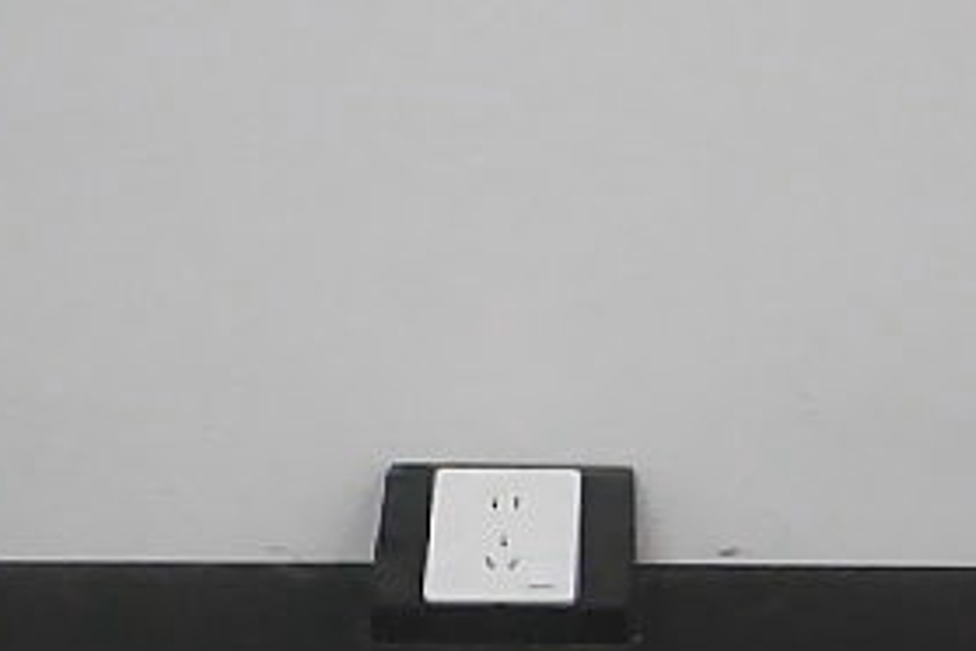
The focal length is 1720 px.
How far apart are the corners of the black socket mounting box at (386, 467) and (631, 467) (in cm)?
14.5
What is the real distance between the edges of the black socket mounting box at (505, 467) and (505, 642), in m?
0.11
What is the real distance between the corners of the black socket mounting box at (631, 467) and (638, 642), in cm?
11.1
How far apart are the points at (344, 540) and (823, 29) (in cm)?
41.6
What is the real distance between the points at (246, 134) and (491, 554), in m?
0.27
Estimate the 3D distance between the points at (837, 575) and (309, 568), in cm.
32.1
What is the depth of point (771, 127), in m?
0.94
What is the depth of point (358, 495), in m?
1.04
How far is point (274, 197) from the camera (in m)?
0.95
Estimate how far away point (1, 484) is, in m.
1.04
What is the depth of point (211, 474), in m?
1.02
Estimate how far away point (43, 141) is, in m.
0.95
